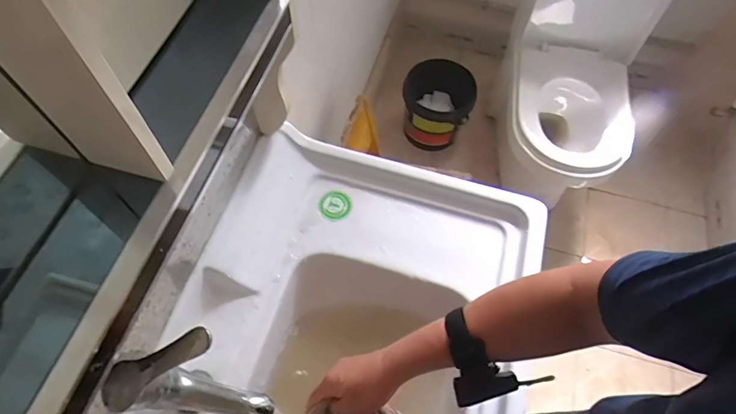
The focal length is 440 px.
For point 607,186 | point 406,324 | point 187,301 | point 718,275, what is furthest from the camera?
point 607,186

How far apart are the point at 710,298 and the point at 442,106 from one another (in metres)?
1.556

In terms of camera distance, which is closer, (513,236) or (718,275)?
(718,275)

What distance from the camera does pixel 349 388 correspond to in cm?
51.2

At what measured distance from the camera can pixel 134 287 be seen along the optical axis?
318 mm

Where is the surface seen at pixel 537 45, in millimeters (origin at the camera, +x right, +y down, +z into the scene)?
(551, -526, 1438)

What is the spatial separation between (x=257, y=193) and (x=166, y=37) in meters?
0.280

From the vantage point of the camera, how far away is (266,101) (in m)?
0.615

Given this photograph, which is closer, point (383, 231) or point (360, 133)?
point (383, 231)

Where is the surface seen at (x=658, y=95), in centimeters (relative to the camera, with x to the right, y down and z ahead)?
(125.3, -48.2, 190.7)

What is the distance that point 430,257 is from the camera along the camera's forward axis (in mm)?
671

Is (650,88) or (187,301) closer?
(187,301)

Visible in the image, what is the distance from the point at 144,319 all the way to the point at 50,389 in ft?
0.712

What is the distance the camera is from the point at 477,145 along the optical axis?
1.738m

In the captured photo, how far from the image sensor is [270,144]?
0.688 meters

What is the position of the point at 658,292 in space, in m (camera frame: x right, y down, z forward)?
(0.220, 0.065, 0.334)

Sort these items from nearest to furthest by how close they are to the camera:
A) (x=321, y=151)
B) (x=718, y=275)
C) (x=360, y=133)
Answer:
(x=718, y=275)
(x=321, y=151)
(x=360, y=133)

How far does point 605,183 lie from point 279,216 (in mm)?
1295

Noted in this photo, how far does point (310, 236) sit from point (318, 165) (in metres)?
0.119

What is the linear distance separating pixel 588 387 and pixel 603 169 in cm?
61.3

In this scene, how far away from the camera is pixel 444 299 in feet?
2.138

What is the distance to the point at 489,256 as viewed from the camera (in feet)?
2.221

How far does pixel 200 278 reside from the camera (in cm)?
58.0
